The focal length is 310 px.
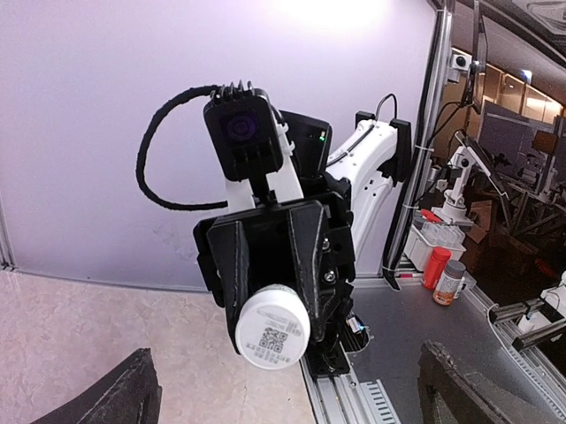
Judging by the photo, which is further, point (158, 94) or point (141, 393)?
point (158, 94)

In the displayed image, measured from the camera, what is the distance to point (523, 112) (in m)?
3.391

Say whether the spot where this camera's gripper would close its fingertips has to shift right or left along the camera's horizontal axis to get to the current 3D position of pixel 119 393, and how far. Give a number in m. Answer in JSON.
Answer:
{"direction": "left", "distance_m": 0.047}

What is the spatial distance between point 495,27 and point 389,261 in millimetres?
4223

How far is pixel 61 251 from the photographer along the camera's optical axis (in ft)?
2.068

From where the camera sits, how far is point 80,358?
40.7 cm

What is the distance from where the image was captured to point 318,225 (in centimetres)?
16.2

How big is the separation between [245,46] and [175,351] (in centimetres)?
57.2

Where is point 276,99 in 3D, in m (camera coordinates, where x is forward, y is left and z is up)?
(0.591, 0.016, 0.223)

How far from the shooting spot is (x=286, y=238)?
18.3 cm

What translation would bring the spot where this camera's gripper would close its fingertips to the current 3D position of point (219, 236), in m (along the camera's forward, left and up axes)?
(0.077, 0.037, 0.037)

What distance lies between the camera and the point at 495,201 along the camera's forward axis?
303.3 centimetres

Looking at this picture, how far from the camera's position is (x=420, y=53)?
0.592 metres

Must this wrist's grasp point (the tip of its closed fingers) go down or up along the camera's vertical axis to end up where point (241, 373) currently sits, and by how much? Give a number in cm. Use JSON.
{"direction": "down", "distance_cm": 21.3}

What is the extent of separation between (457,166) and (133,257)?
87.4 cm

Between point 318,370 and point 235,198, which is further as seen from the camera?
point 318,370

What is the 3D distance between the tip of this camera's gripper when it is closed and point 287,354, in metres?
0.005

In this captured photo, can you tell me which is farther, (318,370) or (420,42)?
(420,42)

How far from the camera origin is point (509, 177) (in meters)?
3.347

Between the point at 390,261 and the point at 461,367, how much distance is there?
0.747m

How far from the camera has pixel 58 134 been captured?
0.531 meters

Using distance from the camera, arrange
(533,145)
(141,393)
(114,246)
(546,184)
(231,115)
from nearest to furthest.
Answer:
1. (141,393)
2. (231,115)
3. (114,246)
4. (546,184)
5. (533,145)

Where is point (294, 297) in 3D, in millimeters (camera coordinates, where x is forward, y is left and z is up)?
(113, -4, -31)

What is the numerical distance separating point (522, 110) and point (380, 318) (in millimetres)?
4529

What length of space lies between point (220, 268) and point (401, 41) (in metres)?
0.649

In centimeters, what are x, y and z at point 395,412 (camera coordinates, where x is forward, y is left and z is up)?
(40.6, -17.8, -31.9)

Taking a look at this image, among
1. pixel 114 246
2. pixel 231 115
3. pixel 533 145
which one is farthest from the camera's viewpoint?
pixel 533 145
